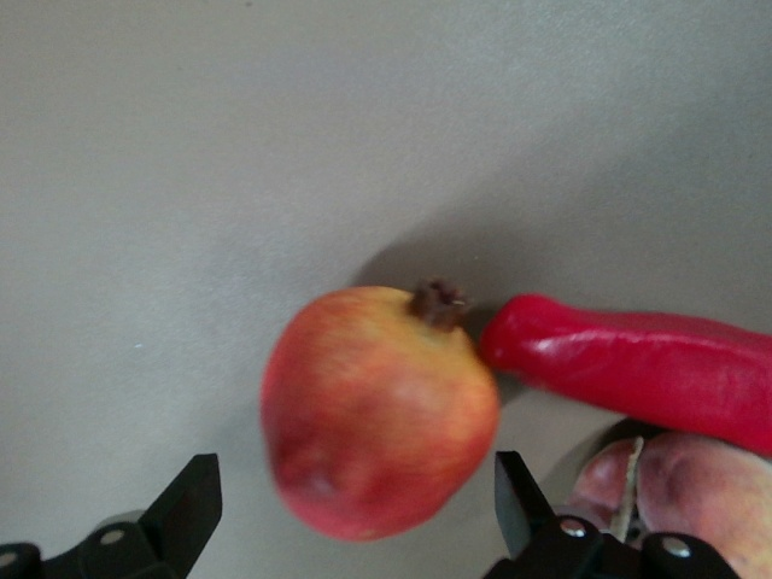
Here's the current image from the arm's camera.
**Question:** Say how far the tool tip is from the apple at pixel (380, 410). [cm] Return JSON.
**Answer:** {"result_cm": 4.4}

